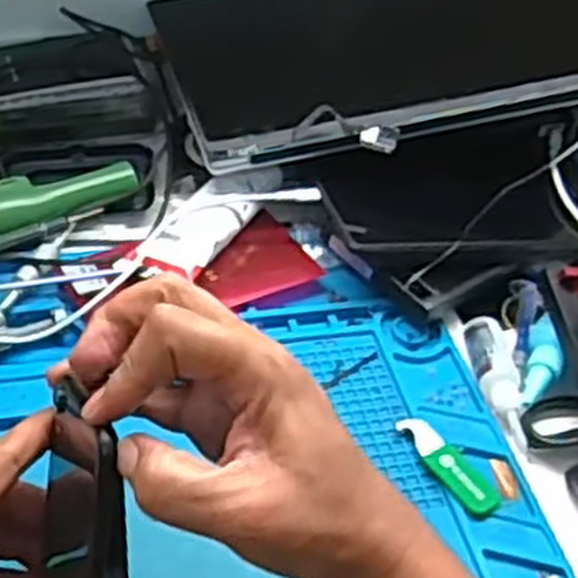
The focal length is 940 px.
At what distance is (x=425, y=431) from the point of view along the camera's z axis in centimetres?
57.3

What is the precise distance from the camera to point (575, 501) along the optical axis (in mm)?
559

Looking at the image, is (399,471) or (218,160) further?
(218,160)

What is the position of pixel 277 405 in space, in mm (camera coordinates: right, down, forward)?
(-5, 44, 356)

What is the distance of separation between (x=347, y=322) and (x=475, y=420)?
0.344 ft

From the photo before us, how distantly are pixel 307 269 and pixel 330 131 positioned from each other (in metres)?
0.096

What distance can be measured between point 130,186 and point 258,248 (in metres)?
0.102

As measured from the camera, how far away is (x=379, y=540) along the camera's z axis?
14.11 inches

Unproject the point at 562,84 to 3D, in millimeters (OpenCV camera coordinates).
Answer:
(192, -145, 685)

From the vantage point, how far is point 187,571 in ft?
1.607

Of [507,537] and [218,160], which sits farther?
[218,160]

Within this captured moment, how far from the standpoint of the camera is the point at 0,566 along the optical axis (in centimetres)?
43.9

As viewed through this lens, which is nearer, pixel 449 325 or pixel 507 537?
pixel 507 537

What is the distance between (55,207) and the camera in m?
0.637

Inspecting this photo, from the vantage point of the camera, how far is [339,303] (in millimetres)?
645

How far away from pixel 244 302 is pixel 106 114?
0.229 m

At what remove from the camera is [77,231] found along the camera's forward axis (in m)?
0.670

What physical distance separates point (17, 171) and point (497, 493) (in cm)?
39.4

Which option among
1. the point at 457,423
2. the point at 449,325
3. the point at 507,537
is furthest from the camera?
the point at 449,325

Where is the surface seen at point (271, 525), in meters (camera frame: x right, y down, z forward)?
(-0.006, 0.084, 0.338)

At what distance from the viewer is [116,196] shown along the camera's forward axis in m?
0.661

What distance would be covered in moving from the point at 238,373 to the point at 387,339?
11.15 inches

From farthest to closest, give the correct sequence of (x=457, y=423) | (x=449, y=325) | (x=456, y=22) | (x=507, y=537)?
(x=456, y=22)
(x=449, y=325)
(x=457, y=423)
(x=507, y=537)
